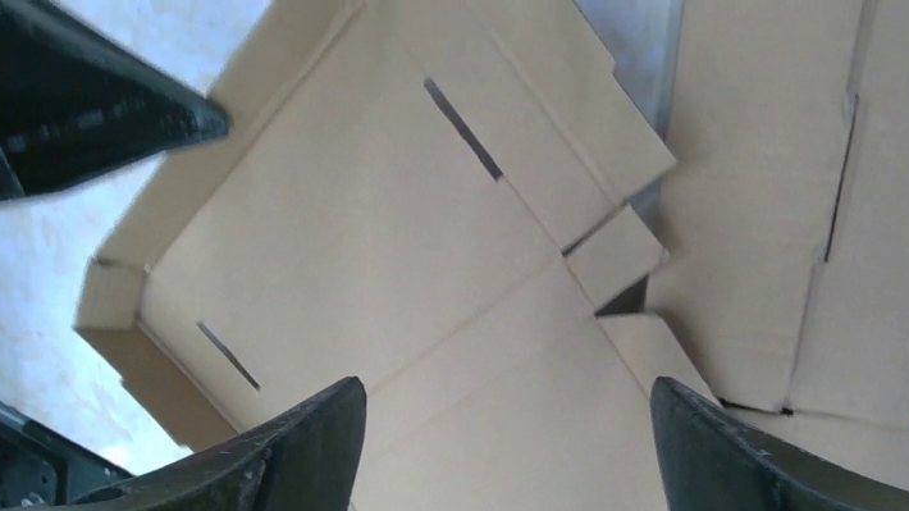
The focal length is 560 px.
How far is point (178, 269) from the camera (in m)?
0.301
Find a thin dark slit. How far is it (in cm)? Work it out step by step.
Location: (441, 101)
Opposite edges: (425, 80), (500, 177)
Size in the image = sqrt((500 - 425)^2 + (177 - 80)^2) = 123 px
True size ≈ 5.4 cm
Depth = focal length * true size / size in the image = 560 * 5.4 / 123 = 24.6 cm
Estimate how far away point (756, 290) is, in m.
0.208
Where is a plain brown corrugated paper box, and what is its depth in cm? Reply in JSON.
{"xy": [324, 246], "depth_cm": 27.3}
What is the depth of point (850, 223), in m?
0.198
